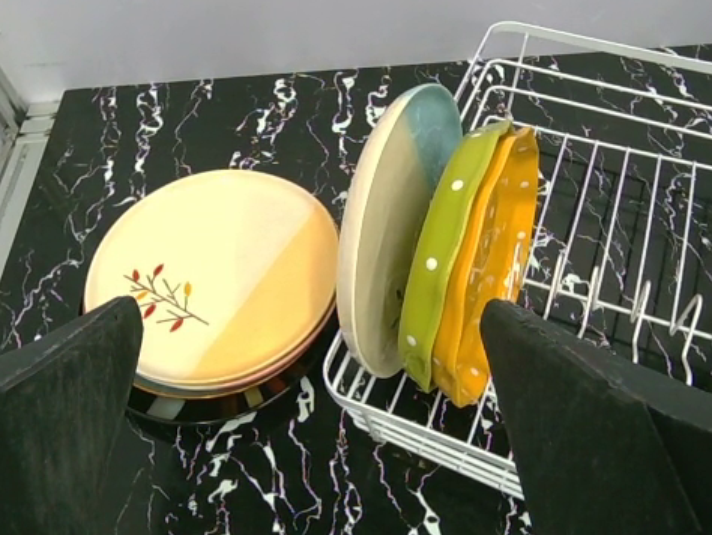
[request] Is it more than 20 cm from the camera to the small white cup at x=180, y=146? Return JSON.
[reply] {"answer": null}
[request] Give the pixel coordinates of the cream-blue plate. Return JSON.
[reply] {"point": [389, 229]}
[request] Does the camera see the point at x=630, y=317 from a shorter distance than the dark plate at x=203, y=402? Return JSON.
[reply] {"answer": false}
[request] how far is it the sprig at x=165, y=295 to the point at x=15, y=176
In centimetres, please. No need to be exact. Return JSON.
[reply] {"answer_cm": 31}
